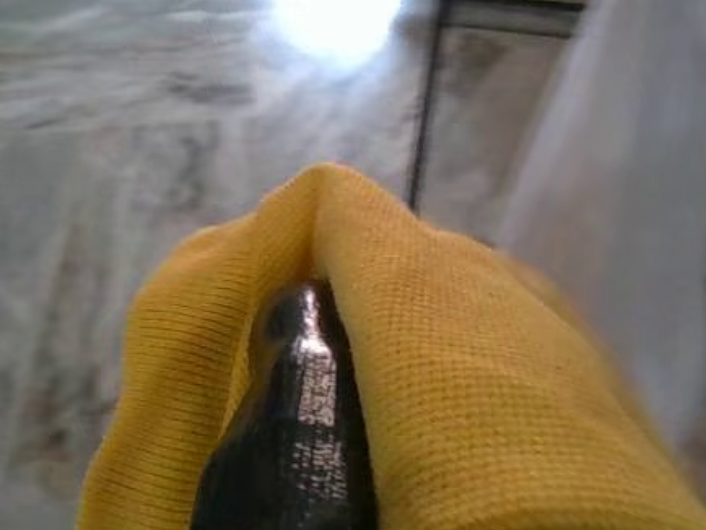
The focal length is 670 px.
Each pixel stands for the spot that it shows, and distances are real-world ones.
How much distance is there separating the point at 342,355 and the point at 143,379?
0.140 ft

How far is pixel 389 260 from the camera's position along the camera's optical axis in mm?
78

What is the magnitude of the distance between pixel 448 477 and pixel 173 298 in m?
0.061

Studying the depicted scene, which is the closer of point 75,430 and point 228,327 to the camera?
point 228,327

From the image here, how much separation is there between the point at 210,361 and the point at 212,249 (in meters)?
0.021

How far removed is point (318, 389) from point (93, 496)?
53 millimetres

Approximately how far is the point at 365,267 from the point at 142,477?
0.046 meters

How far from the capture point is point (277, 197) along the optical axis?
110 mm

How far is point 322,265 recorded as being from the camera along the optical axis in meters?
0.095

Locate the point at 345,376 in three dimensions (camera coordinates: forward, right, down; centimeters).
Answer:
(6.6, -0.1, 1.1)

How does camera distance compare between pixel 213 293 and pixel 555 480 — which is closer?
pixel 555 480

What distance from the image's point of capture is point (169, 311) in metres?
0.101

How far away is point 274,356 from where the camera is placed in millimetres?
69

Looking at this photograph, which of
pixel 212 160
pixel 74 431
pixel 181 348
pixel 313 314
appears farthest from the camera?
pixel 212 160

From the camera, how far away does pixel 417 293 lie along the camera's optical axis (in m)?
0.071

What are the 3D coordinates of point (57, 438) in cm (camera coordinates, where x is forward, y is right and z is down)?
(83.4, -38.1, 22.4)

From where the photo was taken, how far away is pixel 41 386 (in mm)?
877

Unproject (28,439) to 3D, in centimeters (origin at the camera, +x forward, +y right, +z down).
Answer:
(83.1, -41.8, 22.6)

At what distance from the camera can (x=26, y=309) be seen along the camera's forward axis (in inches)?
37.57

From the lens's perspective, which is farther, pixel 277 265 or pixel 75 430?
pixel 75 430

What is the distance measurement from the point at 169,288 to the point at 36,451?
84.3cm

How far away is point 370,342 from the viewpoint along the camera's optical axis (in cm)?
6.6

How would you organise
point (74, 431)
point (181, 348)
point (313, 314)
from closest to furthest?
1. point (313, 314)
2. point (181, 348)
3. point (74, 431)
